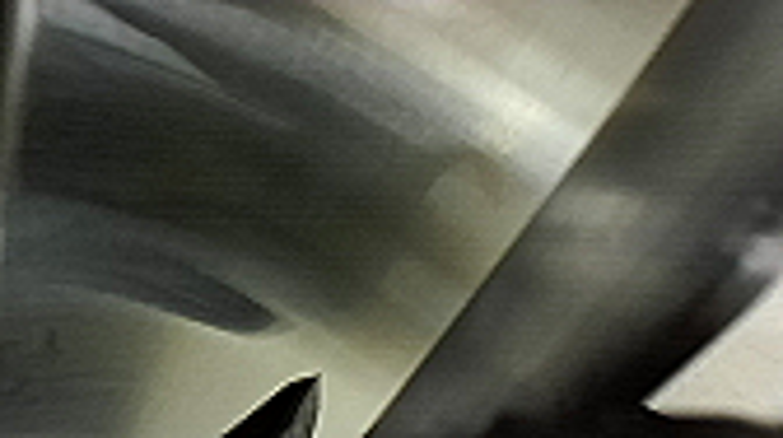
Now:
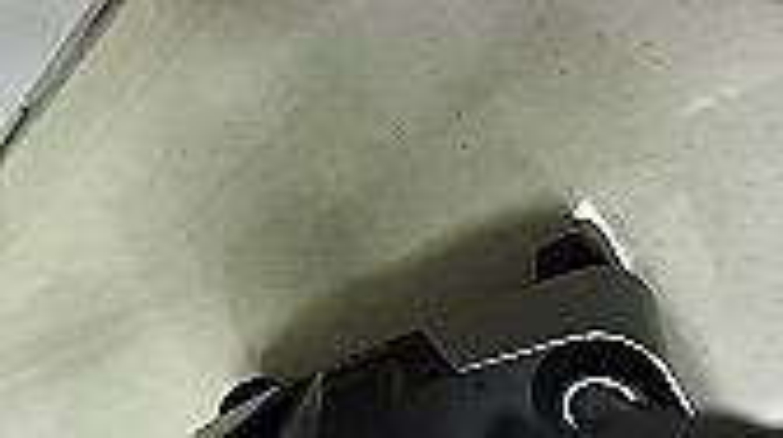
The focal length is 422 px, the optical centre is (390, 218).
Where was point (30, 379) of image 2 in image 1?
out of view
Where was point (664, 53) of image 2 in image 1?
out of view
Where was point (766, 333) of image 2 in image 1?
out of view
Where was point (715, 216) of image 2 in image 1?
out of view
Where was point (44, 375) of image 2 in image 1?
out of view
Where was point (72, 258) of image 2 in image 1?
out of view
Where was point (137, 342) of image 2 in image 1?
out of view
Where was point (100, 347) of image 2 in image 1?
out of view
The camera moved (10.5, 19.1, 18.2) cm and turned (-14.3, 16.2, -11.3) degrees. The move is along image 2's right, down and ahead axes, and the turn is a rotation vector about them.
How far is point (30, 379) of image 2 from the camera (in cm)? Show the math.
Same point in image 1: out of view, so can't triangulate
Depth ≈ 112.7 cm
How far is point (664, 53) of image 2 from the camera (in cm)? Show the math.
Same point in image 1: out of view, so can't triangulate
Depth ≈ 53.0 cm
